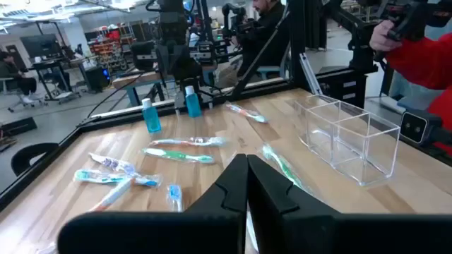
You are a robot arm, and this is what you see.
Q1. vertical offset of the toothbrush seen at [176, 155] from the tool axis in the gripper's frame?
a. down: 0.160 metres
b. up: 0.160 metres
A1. a. down: 0.160 metres

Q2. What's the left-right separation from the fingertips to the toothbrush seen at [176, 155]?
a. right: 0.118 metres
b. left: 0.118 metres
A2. b. left: 0.118 metres

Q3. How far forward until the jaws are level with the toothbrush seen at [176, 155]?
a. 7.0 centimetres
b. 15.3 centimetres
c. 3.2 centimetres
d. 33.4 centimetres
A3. d. 33.4 centimetres

